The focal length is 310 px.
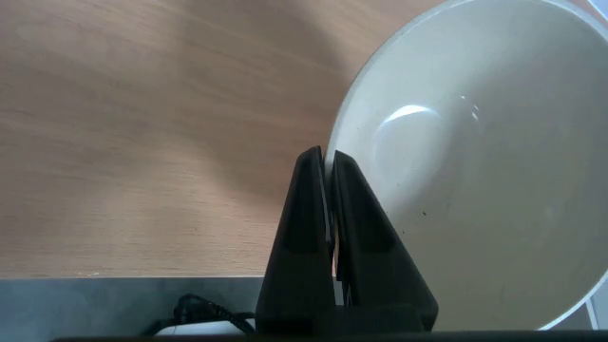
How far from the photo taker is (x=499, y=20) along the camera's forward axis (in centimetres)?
13.3

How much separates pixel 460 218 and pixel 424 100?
7.2cm

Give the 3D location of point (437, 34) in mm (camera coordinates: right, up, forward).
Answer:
(59, 62, 135)

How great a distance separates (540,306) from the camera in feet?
0.484

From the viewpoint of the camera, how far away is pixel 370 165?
0.168 meters

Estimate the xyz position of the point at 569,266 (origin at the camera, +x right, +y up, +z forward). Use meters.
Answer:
(0.132, -0.045, 0.151)

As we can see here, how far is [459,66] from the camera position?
0.155 metres

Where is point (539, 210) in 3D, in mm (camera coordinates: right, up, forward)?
(129, -19, 167)

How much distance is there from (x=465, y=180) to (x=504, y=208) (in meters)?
0.026

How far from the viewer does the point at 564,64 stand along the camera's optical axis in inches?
5.60

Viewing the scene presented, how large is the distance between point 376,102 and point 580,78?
94 millimetres

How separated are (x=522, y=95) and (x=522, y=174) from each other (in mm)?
44

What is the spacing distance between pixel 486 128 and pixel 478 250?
6.9cm

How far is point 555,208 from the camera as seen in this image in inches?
6.44

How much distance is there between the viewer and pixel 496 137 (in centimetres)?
17.4

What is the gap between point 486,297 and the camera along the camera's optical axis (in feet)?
0.514

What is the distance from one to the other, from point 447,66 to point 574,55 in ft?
0.172

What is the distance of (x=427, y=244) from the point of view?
0.573ft
